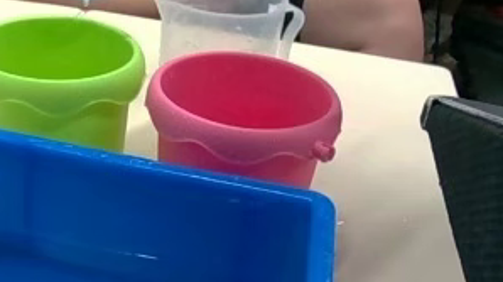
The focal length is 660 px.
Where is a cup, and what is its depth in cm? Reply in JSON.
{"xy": [223, 22], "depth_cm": 42.8}
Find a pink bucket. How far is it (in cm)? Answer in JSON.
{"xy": [281, 139], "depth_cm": 34.4}
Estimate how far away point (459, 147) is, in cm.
9.0
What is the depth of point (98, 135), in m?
0.396
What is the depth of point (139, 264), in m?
0.348
